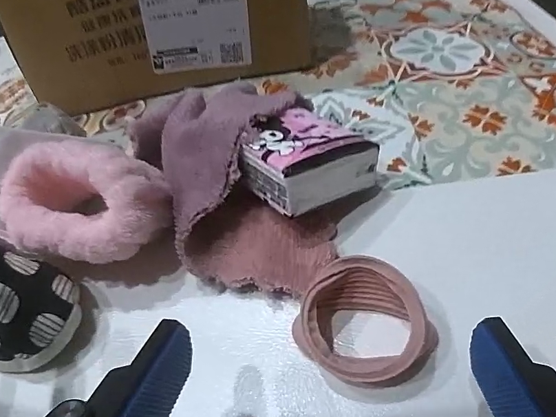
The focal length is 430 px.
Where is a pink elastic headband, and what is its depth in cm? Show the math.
Location: (356, 281)
Edge pixels: (312, 282), (417, 363)
Size in the image = √((417 - 312)² + (363 - 282)²) = 133 px
Physical size ≈ 4.6 cm
Distance from the camera = focal length × physical size / size in the image = 430 × 4.6 / 133 = 14.9 cm
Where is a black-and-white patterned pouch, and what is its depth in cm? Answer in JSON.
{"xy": [19, 312], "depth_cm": 13.4}
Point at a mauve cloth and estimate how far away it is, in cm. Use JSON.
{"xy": [233, 241], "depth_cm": 18.0}
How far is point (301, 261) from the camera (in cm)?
17.3
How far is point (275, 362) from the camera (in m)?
0.15
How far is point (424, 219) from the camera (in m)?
0.19
